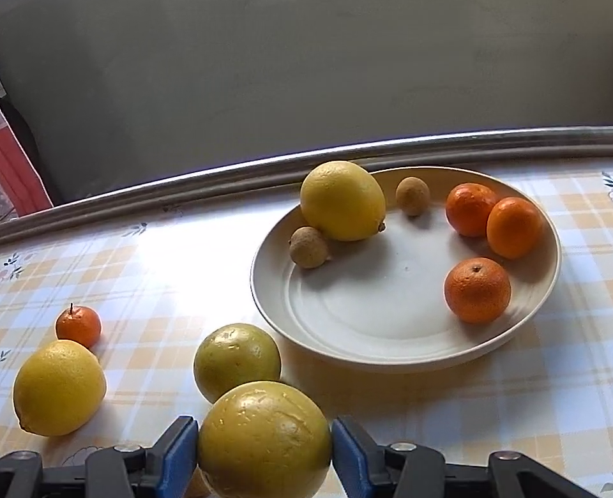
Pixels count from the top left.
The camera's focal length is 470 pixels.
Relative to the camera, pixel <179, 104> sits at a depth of 56.7 inches.
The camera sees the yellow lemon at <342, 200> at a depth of 12.5 inches.
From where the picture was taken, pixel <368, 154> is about 16.5 inches away.
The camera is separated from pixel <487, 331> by 9.7 inches.
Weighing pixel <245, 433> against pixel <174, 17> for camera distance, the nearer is pixel <245, 433>.
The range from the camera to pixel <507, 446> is 7.6 inches.
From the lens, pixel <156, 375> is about 11.2 inches away.
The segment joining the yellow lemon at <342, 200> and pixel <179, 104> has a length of 50.3 inches.
